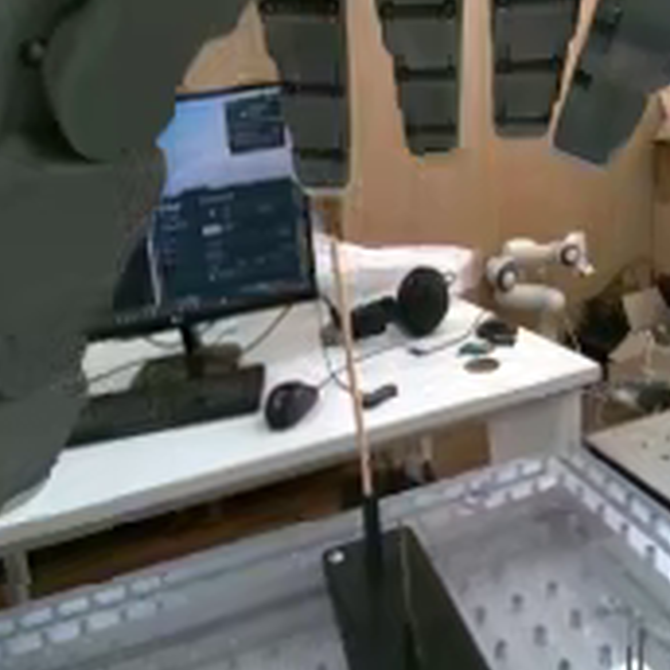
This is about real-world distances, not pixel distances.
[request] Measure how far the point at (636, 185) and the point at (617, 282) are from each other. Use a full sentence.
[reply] A string stretched from the point at (636, 185) to the point at (617, 282) would measure 44.0 cm.
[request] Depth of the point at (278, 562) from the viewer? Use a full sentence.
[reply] From where the picture was taken, the point at (278, 562) is about 39.5 cm away.
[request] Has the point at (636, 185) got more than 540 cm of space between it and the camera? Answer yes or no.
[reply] No
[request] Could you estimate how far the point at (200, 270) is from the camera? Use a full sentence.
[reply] The z-distance from the camera to the point at (200, 270) is 102.5 cm.
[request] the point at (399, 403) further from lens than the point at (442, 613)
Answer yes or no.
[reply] Yes
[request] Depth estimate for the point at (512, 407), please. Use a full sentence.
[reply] The distance from the camera to the point at (512, 407) comes out to 78.8 cm.
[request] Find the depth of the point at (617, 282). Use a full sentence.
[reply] From where the picture was taken, the point at (617, 282) is about 306.3 cm away.
